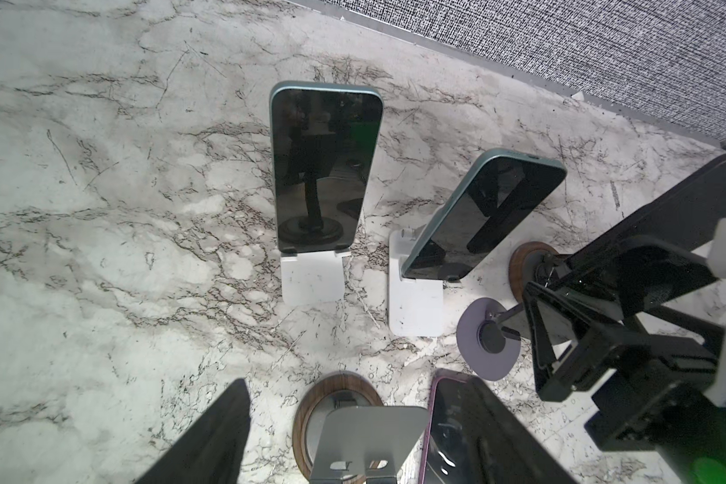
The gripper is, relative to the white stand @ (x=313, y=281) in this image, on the right.
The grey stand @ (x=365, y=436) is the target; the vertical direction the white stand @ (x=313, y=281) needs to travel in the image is down.
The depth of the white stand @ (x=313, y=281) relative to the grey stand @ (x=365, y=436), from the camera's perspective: farther.
